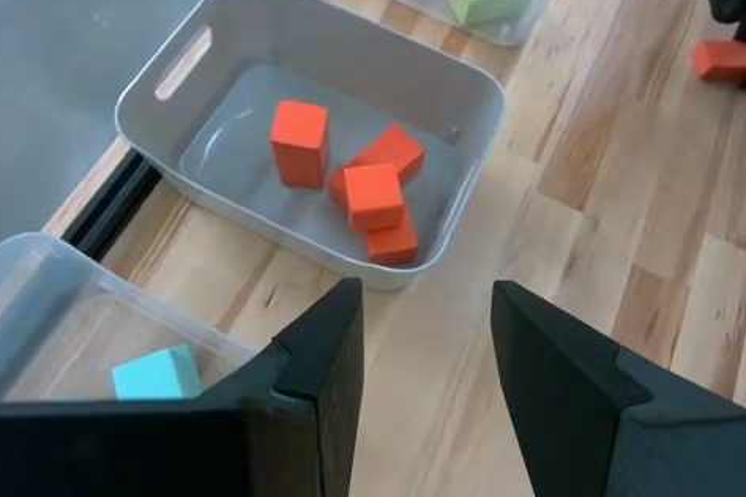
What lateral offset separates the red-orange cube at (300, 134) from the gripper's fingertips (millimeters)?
About 67 millimeters to the left, I think.
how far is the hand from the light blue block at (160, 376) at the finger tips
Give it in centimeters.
About 20.4 centimeters from the light blue block at (160, 376).
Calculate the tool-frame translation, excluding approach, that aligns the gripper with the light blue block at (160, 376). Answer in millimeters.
To center the light blue block at (160, 376) on the tool axis, the gripper moves 129 millimeters to the left and 107 millimeters down.
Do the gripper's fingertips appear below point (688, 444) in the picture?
No.
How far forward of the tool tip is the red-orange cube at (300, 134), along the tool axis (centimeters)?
20.1 centimeters along the approach axis.
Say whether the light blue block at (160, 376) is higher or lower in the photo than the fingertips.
The light blue block at (160, 376) is lower in the photo.
